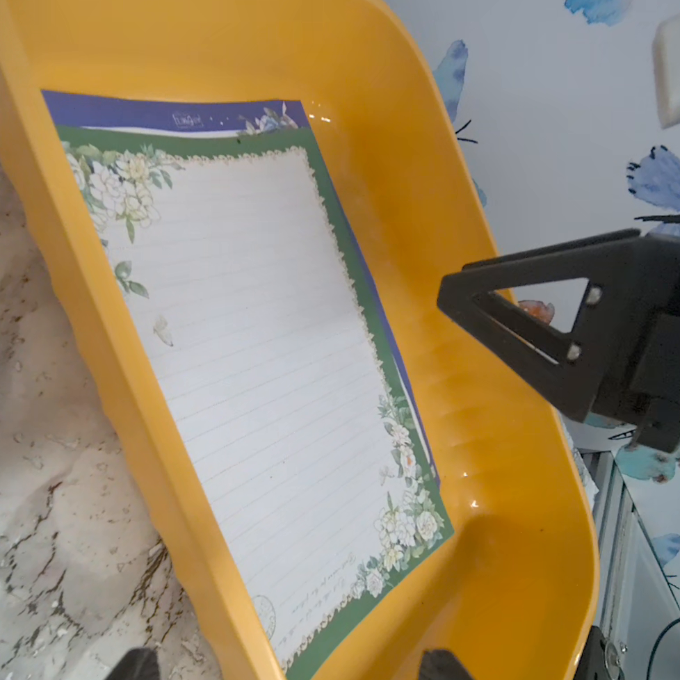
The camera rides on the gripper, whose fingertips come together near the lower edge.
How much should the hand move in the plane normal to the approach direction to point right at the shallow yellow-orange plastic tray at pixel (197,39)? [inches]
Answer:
Left 1.5 in; up 5.1 in.
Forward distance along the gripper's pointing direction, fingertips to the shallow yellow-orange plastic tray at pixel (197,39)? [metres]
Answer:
Roughly 0.190 m.
